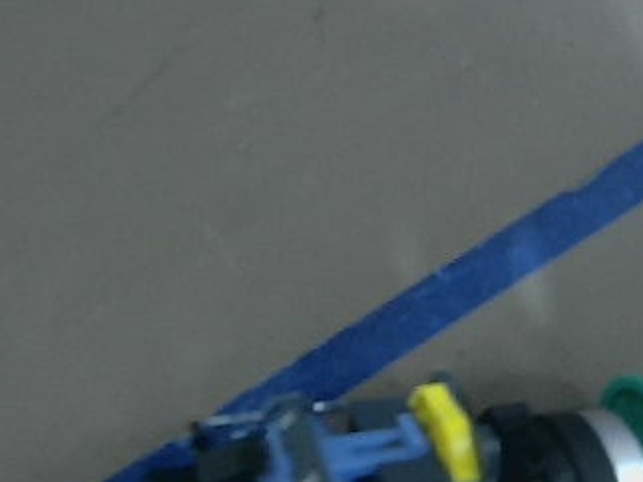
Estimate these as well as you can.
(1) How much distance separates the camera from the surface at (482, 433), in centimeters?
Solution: 13.7
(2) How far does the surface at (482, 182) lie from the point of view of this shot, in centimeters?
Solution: 14.7
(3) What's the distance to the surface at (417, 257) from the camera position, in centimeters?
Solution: 14.8
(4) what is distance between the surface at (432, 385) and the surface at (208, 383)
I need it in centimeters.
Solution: 3.5
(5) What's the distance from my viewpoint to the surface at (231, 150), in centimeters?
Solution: 13.6
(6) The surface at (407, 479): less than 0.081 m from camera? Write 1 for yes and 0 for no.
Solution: 0
